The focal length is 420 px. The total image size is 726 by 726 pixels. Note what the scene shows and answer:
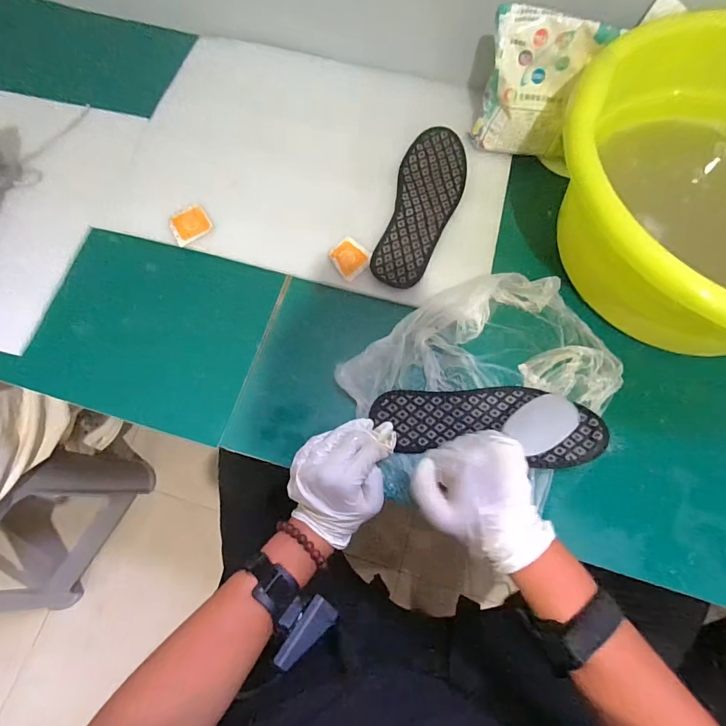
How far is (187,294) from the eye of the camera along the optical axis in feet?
1.711

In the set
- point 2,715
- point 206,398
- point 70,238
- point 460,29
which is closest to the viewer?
point 206,398

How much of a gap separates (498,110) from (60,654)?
4.775 feet

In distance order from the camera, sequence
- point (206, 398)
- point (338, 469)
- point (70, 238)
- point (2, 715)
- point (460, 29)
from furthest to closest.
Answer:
point (2, 715) → point (460, 29) → point (70, 238) → point (206, 398) → point (338, 469)

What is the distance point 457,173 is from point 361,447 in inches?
15.37

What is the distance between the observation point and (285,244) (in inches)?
21.12

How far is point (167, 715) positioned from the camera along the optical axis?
30.7 cm

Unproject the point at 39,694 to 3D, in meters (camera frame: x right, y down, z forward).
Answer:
(-0.755, 0.773, 0.985)

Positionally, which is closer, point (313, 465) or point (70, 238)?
point (313, 465)

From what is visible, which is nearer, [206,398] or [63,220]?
[206,398]

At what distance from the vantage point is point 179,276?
0.527 m

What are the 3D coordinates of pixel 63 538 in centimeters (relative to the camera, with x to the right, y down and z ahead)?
(-79.4, 46.6, 112.0)

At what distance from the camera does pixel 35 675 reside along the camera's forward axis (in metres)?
0.992

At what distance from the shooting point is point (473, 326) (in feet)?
1.648

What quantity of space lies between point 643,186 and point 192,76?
643mm

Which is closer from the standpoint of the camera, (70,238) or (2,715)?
(70,238)

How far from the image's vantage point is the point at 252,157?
601mm

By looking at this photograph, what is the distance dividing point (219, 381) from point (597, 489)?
17.16 inches

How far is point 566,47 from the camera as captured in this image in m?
0.481

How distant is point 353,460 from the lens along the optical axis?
411mm

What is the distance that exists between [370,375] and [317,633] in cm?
25.6

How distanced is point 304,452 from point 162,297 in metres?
0.267

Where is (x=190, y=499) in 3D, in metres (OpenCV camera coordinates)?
(-0.485, 0.384, 1.189)
